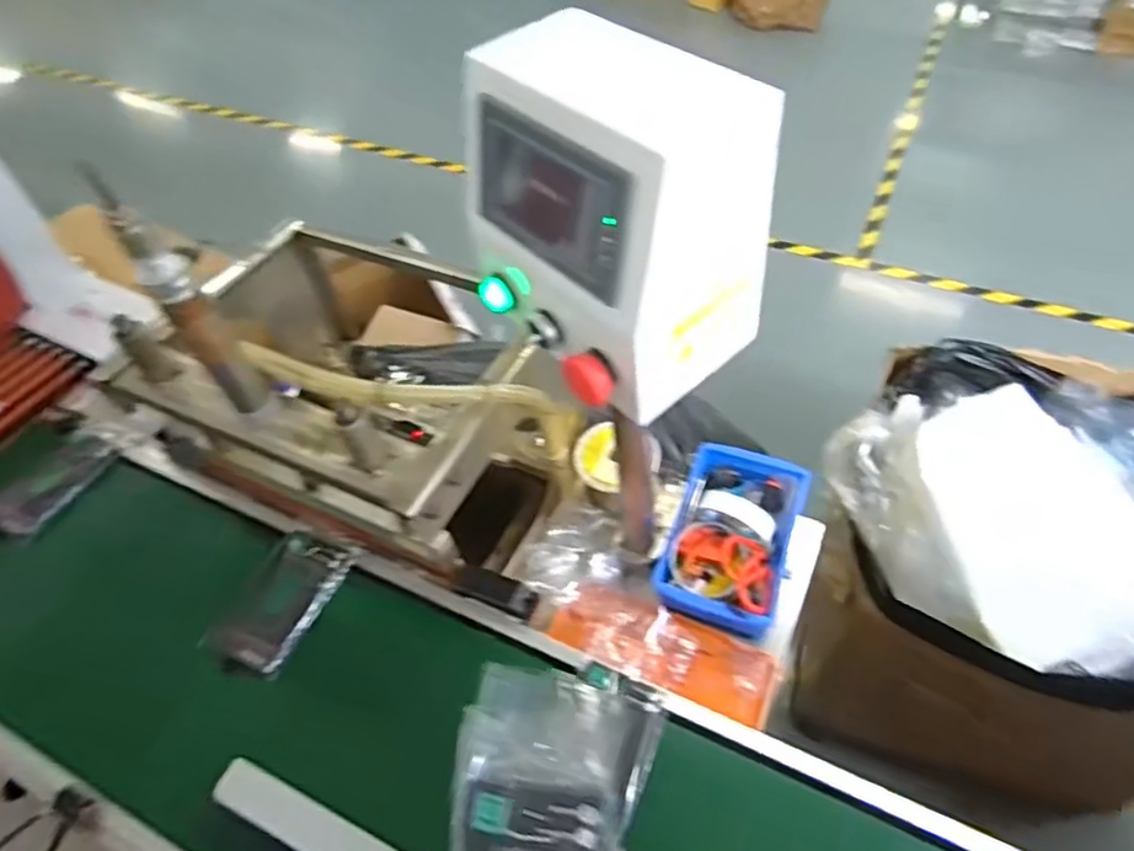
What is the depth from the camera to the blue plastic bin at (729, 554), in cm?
84.3
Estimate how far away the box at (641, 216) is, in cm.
48.6
